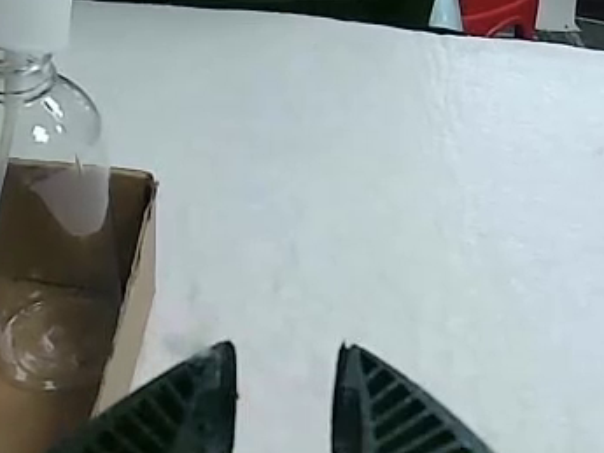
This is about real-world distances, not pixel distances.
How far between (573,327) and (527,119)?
0.180m

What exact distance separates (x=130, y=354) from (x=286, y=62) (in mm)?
283

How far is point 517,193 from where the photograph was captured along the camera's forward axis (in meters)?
0.433

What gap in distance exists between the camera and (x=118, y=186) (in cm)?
29.4

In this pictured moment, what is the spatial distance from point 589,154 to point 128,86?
0.275 meters

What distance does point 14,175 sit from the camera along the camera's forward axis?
9.16 inches

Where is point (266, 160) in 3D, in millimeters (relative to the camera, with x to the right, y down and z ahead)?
(-19, -36, 430)

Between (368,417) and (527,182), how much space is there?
0.357m

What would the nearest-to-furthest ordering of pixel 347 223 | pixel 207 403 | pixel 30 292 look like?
1. pixel 207 403
2. pixel 30 292
3. pixel 347 223

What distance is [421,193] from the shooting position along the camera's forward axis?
42.3 cm

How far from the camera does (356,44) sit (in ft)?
1.797

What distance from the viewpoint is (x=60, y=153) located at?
234 millimetres

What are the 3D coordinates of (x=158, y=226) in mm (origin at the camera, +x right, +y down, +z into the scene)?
(-70, 0, 380)

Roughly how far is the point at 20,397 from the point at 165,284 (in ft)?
0.265

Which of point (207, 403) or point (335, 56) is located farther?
point (335, 56)

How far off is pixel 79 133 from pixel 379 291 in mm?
170

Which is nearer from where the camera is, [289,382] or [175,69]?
[289,382]

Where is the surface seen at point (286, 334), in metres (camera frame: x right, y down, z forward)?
(-0.007, 0.046, 0.334)

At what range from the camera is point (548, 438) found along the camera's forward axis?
0.306m

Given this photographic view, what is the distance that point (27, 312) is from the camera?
27.9 cm

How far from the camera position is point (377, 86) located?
0.507 meters

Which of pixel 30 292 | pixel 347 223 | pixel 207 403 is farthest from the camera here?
pixel 347 223

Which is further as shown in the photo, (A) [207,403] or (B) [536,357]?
(B) [536,357]
